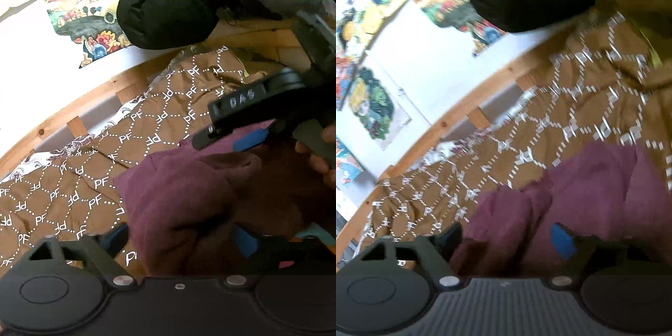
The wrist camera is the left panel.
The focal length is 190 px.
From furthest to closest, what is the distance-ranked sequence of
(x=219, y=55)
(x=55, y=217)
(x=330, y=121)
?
(x=219, y=55) → (x=55, y=217) → (x=330, y=121)

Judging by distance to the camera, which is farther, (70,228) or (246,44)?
(246,44)

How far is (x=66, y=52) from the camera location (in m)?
0.495

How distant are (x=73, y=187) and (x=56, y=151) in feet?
0.680

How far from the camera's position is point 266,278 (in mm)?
53

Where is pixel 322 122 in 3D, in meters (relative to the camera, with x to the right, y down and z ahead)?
(0.128, -0.041, 0.121)

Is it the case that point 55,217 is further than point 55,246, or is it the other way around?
point 55,217

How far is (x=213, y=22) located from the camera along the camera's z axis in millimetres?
369

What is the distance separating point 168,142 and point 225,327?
14.87 inches

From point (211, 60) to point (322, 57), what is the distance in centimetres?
35.7

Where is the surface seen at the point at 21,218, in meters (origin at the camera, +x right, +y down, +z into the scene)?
(-0.332, 0.105, 0.330)

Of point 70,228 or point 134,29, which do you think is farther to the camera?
point 134,29

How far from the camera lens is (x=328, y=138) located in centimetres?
11.0

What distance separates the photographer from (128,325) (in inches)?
1.48

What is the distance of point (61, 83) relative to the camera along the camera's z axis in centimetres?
52.7

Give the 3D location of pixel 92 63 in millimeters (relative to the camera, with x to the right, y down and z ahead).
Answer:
(-262, -356, 551)

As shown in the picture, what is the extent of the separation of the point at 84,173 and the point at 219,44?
0.569 m

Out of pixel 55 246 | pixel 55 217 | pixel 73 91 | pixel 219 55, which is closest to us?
pixel 55 246

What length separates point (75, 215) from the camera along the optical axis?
13.48 inches

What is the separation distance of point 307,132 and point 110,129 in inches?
16.93

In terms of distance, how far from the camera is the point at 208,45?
22.80 inches

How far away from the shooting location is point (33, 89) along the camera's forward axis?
1.594 ft

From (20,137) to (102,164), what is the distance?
39.4 cm
